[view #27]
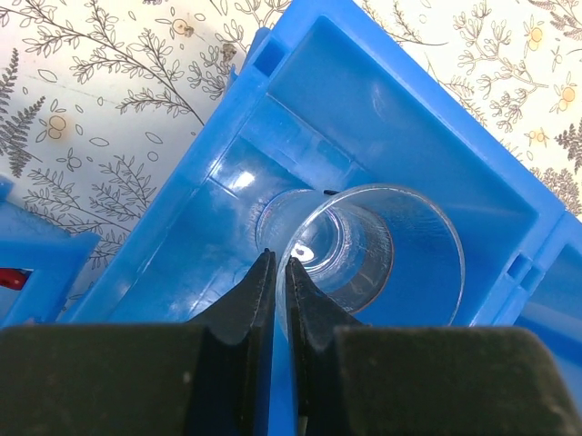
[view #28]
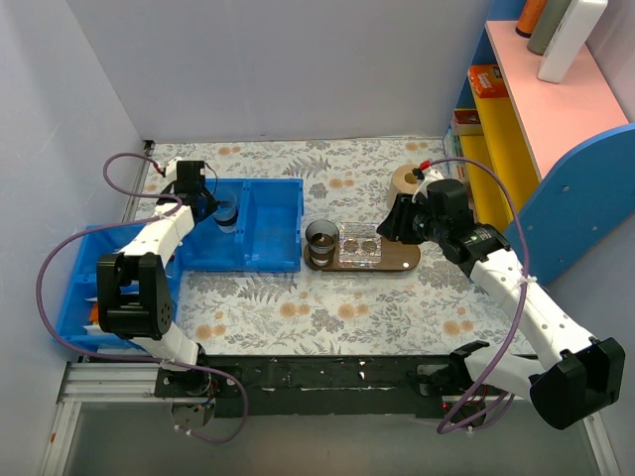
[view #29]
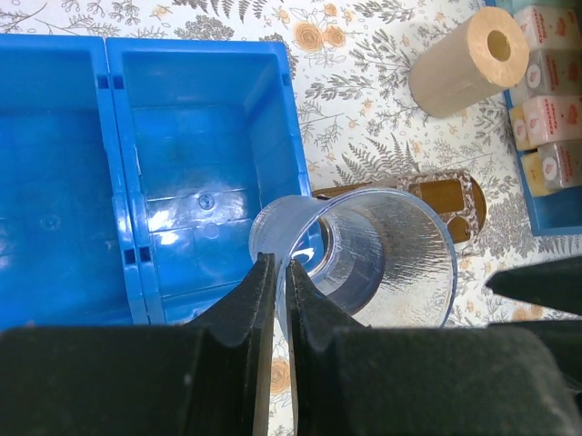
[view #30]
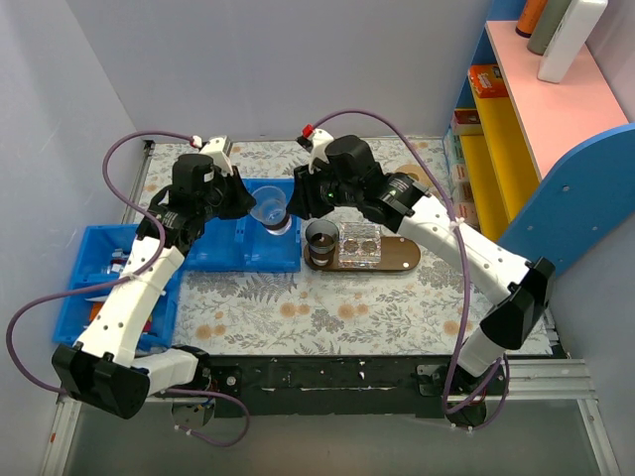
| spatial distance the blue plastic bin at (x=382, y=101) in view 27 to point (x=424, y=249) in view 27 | 7.1 cm |
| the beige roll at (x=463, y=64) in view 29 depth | 43.3 cm |
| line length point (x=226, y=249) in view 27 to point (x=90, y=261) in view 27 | 8.5 cm |
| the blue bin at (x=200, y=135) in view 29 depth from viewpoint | 40.1 cm |
